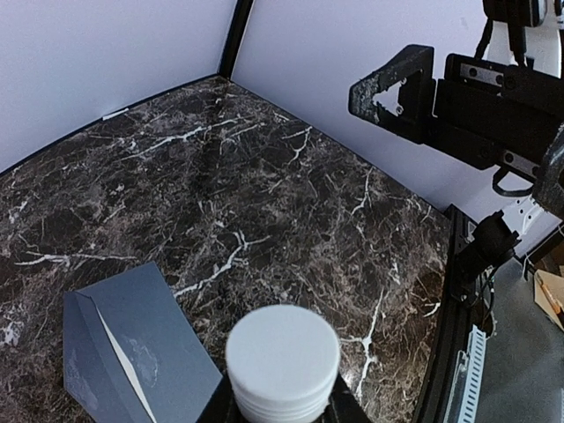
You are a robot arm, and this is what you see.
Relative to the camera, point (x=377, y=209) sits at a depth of 57.3 cm.
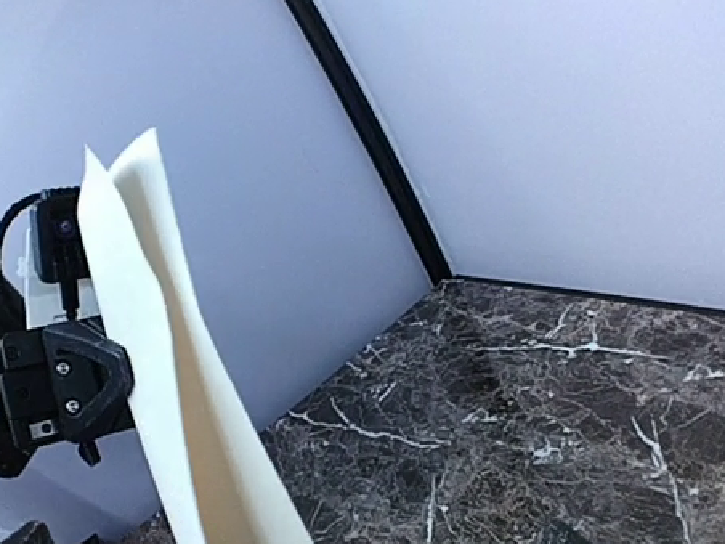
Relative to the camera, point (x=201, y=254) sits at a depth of 75.7 cm.
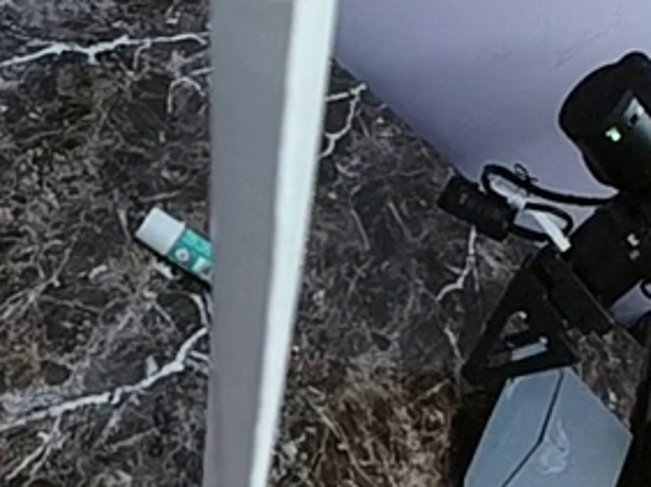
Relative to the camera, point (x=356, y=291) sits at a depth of 59.0 cm.
